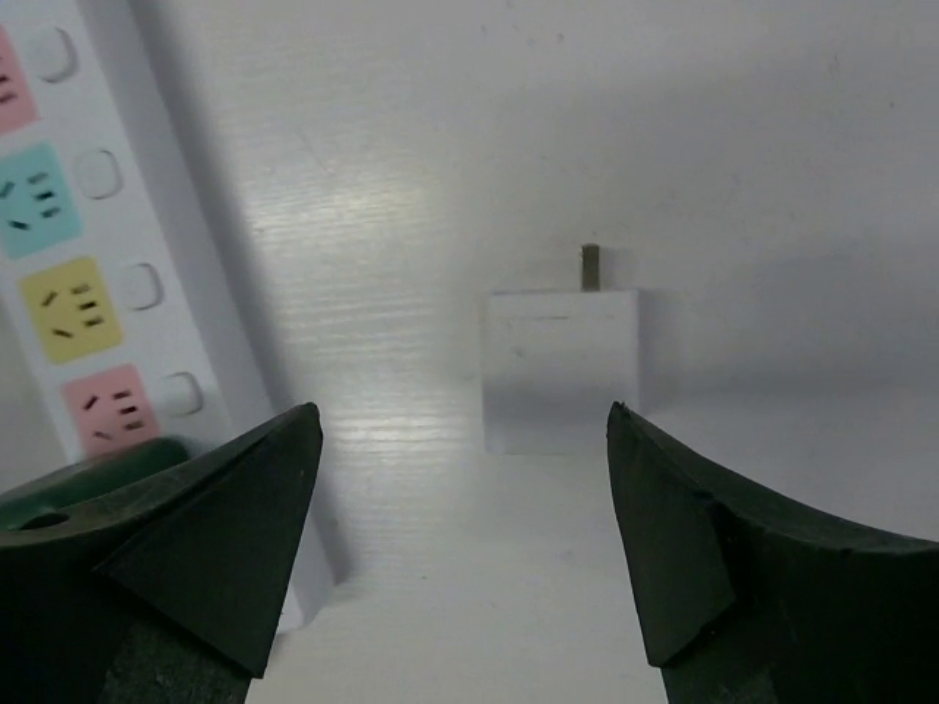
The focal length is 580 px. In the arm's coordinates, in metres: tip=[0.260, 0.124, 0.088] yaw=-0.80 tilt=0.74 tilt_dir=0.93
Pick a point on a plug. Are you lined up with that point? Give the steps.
Plug: at (559, 348)
Spot straight below the gripper: (490, 380)
Gap right in the picture ≈ 0.024 m
Gap up in the picture ≈ 0.012 m
Picture right, in the arm's axes = (cos(yaw), sin(yaw)) = (cos(-0.80), sin(-0.80)) = (0.697, -0.717)
Picture up, in the arm's axes = (-sin(yaw), cos(yaw)) = (0.717, 0.697)
Move = gap right × picture right + gap up × picture up = 0.024 × (0.697, -0.717) + 0.012 × (0.717, 0.697) = (0.025, -0.009) m
Goal = tip + move = (0.260, 0.124) + (0.025, -0.009) = (0.285, 0.115) m
Distance to move = √(0.025² + (-0.009)²) = 0.027 m
Lined up (within 0.02 m)? 0.027 ≥ 0.02, so no
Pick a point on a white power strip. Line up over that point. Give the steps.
White power strip: at (125, 323)
Spot straight below the gripper: (490, 380)
Gap right in the picture ≈ -0.135 m
Gap up in the picture ≈ 0.019 m
Picture right, in the arm's axes = (cos(yaw), sin(yaw)) = (cos(-0.80), sin(-0.80)) = (0.697, -0.717)
Picture up, in the arm's axes = (-sin(yaw), cos(yaw)) = (0.717, 0.697)
Move = gap right × picture right + gap up × picture up = -0.135 × (0.697, -0.717) + 0.019 × (0.717, 0.697) = (-0.080, 0.110) m
Goal = tip + move = (0.260, 0.124) + (-0.080, 0.110) = (0.180, 0.234) m
Distance to move = √((-0.080)² + 0.110²) = 0.136 m
Lined up before moving (within 0.02 m)? 0.136 ≥ 0.02, so no
